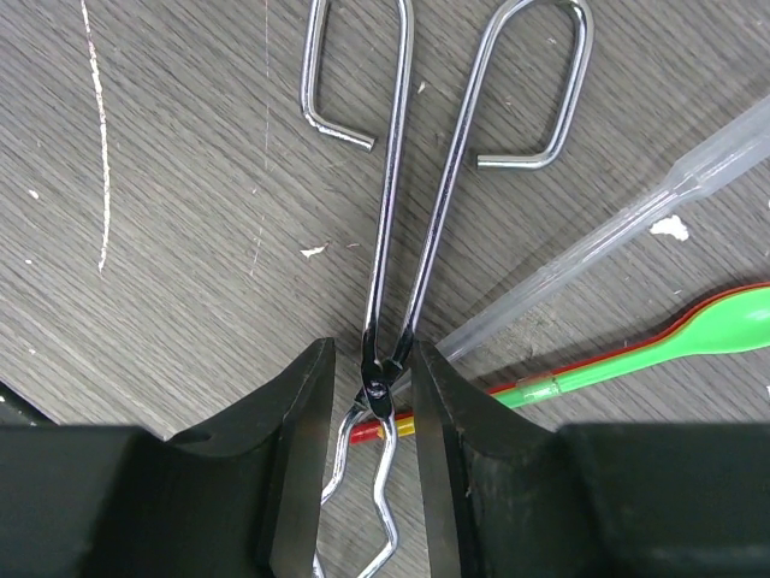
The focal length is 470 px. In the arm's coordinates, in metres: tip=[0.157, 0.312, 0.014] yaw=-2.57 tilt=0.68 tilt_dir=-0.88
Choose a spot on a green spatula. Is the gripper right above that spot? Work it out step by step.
Green spatula: at (728, 324)
Going straight down, the gripper lands at: (371, 351)
Error right in the image ~ 0.102 m
Error up in the image ~ 0.011 m
Image right, in the arm's axes = (cos(yaw), sin(yaw)) = (cos(-2.57), sin(-2.57)) = (-0.841, -0.541)
Image up, in the arm's axes = (-sin(yaw), cos(yaw)) = (0.541, -0.841)
Move = error right * image right + error up * image up = 0.102 * (-0.841, -0.541) + 0.011 * (0.541, -0.841) = (-0.080, -0.064) m
New position = tip + move = (0.157, 0.312) + (-0.080, -0.064) = (0.077, 0.248) m
Distance to move = sqrt((-0.080)**2 + (-0.064)**2) = 0.102 m
Lined up (within 0.02 m)? 0.102 >= 0.02, so no
